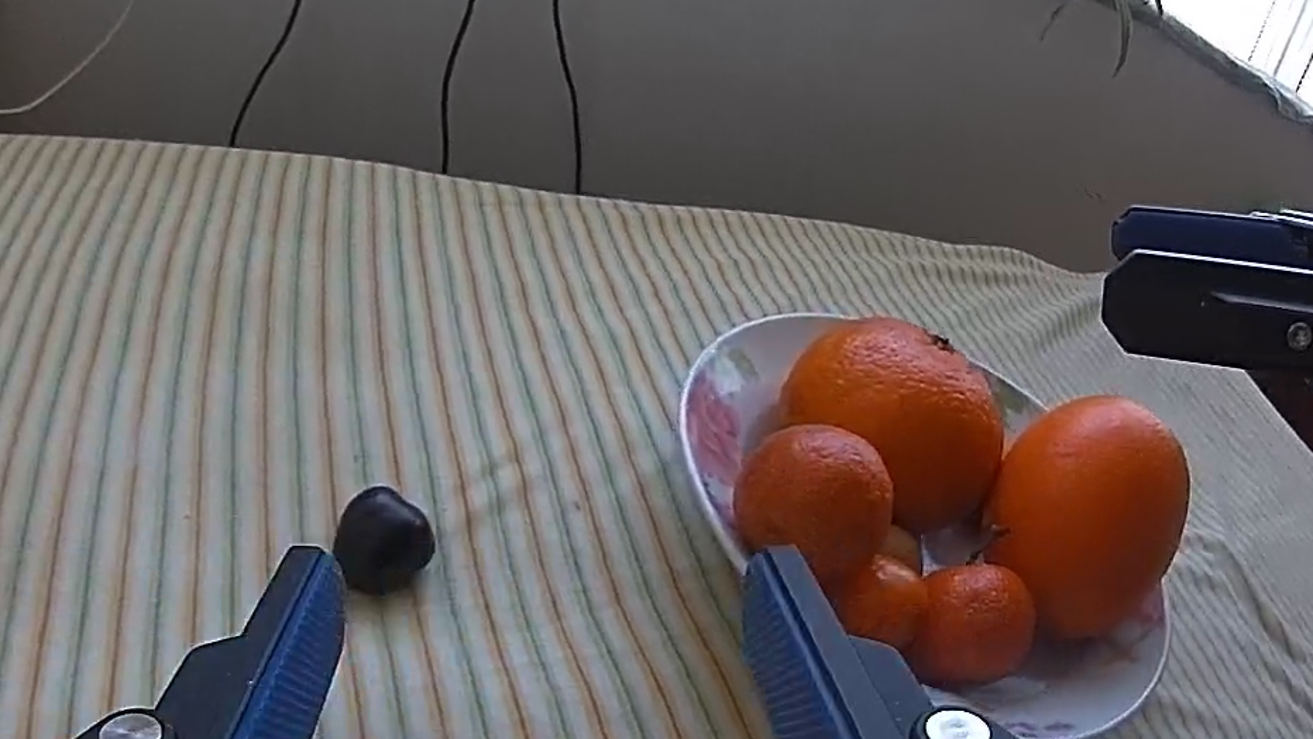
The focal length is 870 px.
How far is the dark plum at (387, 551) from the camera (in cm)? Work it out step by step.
Real size ≈ 2.4 cm
Endpoints: (341, 514), (417, 576)
Size in pixels = √((417 − 341)² + (576 − 514)²) = 98 px
Depth = focal length × real size / size in pixels = 870 × 2.4 / 98 = 21.3 cm
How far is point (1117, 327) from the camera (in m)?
0.132
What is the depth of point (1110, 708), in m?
0.181
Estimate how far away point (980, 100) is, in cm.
59.1
